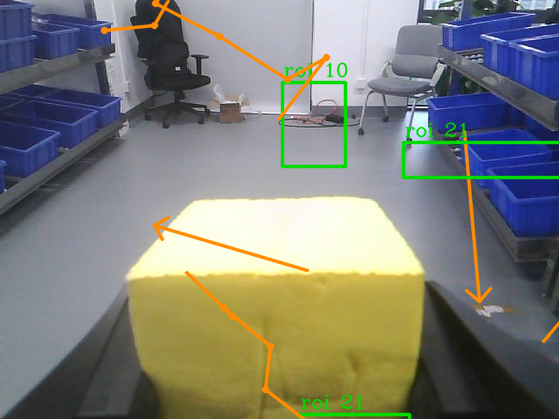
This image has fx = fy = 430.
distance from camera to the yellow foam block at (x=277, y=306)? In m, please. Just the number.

0.076

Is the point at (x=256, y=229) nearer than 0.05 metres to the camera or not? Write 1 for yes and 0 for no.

0

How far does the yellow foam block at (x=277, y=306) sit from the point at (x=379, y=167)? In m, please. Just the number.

2.936

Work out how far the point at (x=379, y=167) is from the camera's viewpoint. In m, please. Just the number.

2.924

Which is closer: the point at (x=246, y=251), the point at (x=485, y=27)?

point at (x=246, y=251)

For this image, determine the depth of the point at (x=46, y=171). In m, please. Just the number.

2.436

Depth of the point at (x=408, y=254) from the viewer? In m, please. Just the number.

0.083

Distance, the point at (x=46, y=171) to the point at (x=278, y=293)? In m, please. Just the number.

2.698

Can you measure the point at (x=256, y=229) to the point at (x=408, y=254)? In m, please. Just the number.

0.031

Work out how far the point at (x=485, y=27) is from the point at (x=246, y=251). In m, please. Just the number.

3.066

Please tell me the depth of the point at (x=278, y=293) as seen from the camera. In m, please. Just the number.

0.075

